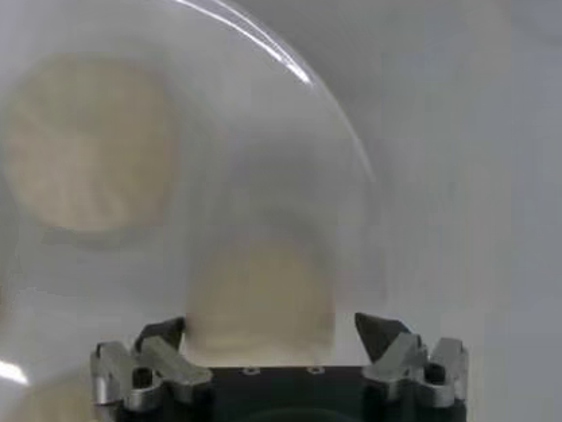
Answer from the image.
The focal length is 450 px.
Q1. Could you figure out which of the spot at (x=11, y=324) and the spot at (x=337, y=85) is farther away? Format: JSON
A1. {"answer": "spot at (x=337, y=85)"}

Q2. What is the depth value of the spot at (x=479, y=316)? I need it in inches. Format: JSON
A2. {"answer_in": 11.8}

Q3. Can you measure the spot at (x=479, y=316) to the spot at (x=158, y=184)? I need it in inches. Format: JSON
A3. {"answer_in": 8.8}

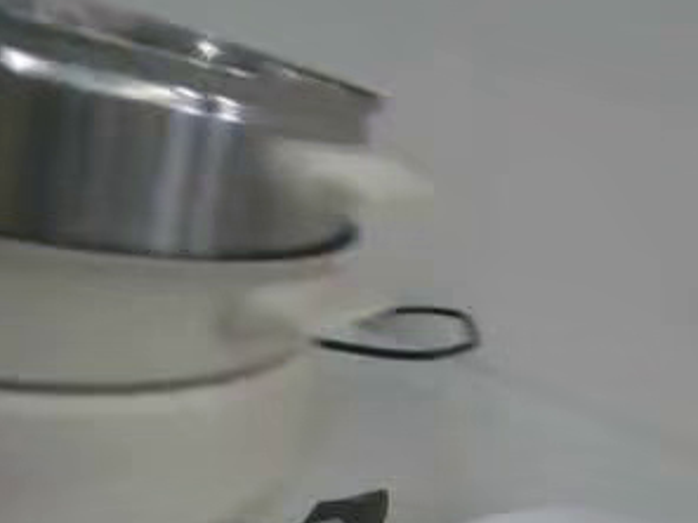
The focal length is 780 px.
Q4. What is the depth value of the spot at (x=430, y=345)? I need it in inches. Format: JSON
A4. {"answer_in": 26.4}

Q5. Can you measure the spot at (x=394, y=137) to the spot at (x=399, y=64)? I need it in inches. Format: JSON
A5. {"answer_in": 2.5}

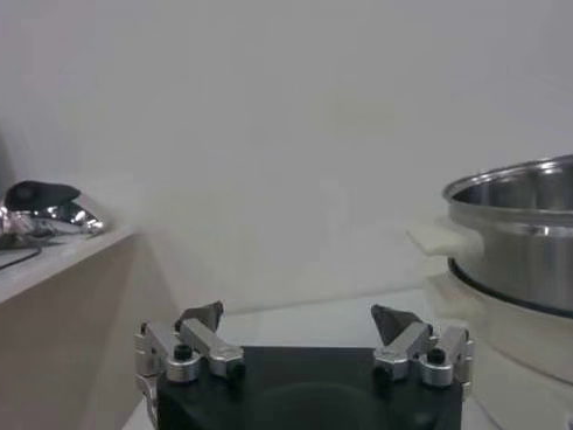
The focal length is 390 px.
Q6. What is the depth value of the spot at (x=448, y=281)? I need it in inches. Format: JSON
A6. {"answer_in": 14.8}

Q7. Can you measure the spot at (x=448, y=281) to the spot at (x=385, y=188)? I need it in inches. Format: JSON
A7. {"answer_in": 12.8}

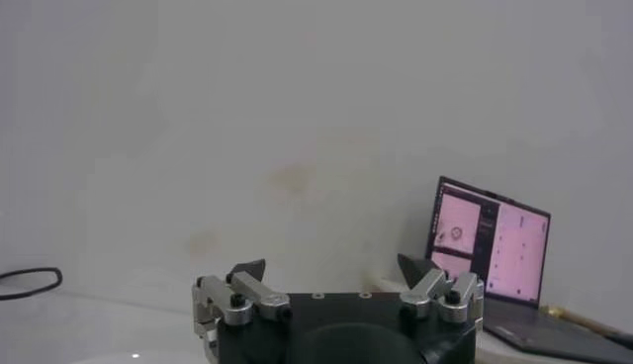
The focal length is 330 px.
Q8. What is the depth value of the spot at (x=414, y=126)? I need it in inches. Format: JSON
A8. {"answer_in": 30.8}

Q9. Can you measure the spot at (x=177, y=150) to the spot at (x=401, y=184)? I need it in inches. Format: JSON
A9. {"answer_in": 19.7}

